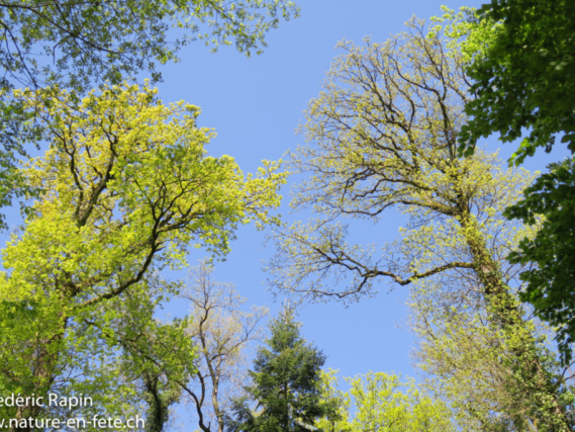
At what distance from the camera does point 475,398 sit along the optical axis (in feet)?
34.5

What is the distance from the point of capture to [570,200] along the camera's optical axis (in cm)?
470

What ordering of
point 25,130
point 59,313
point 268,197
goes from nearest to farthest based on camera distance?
point 25,130, point 59,313, point 268,197

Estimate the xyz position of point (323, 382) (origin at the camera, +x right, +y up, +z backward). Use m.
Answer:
(1.46, -6.69, -17.11)

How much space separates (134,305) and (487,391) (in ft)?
29.9

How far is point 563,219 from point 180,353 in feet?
30.1

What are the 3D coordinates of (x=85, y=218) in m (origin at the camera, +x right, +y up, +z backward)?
(-6.08, -0.06, -12.82)

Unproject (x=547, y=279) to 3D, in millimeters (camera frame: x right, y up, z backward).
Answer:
(3180, -780, -5227)

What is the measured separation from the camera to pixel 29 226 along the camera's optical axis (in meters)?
10.4

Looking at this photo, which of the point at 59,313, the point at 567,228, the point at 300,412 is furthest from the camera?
the point at 300,412

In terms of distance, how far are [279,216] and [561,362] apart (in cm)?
918

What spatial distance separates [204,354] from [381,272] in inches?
453

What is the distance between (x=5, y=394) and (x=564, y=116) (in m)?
9.82

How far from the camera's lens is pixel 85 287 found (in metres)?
10.6

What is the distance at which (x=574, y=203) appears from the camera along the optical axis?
15.0ft

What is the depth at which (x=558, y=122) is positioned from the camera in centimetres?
449

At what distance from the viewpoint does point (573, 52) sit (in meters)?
3.97

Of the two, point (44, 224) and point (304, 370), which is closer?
point (44, 224)

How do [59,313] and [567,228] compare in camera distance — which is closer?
[567,228]

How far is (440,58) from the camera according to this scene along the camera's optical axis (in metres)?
14.9

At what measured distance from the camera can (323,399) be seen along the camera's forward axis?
16.8 meters

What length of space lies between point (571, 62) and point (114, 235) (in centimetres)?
1040

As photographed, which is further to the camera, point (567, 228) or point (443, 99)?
point (443, 99)
